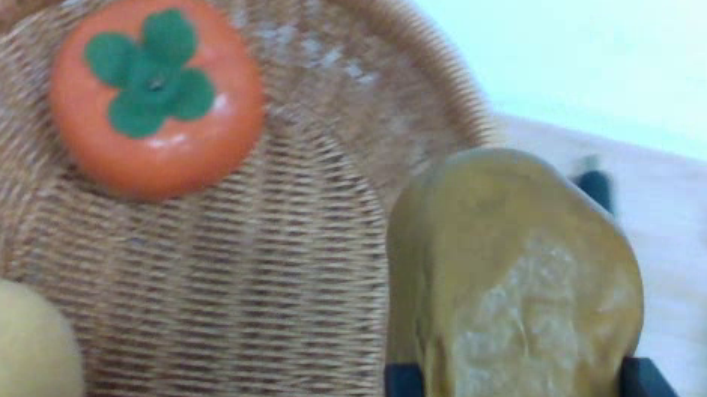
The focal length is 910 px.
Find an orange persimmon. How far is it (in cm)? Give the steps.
Location: (157, 98)
Endpoints: (64, 142), (247, 51)
Size in the image = sqrt((247 - 64)^2 + (142 - 51)^2) = 204 px
Physical size: about 8.7 cm
Depth = focal length * physical size / size in the image = 910 * 8.7 / 204 = 38.8 cm
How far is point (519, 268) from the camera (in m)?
0.181
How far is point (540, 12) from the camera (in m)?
0.472
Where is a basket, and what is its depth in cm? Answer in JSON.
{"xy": [224, 307], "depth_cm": 41.5}
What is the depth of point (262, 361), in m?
0.410
